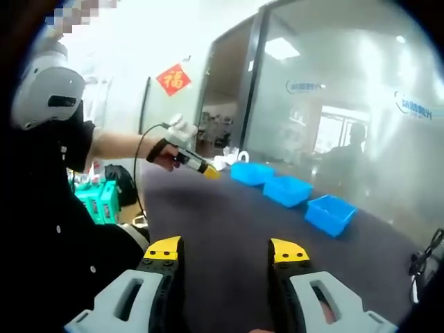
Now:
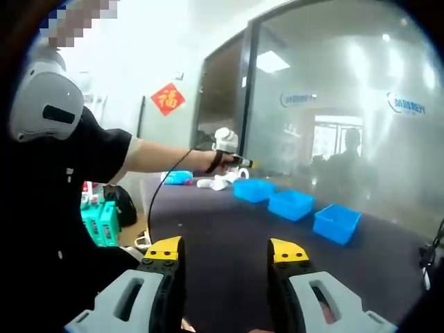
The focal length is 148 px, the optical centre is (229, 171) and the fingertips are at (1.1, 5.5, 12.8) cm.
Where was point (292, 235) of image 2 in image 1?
[283, 220]
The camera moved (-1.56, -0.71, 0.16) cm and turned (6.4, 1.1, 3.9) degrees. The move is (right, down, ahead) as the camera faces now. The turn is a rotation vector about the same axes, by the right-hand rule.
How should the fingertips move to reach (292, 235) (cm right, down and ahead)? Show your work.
Same point in image 1: (283, 220)
Lens distortion: too large to triangulate
Estimated depth ≈ 31.7 cm
Right of the camera ≈ 15.6 cm
Down from the camera ≈ 16.0 cm
From the fingertips = (right, down, depth) - fingertips = (15.6, 16.0, 31.7) - (1.1, 5.5, 12.8) = (14.5, 10.5, 18.9) cm
Between the fingers? no
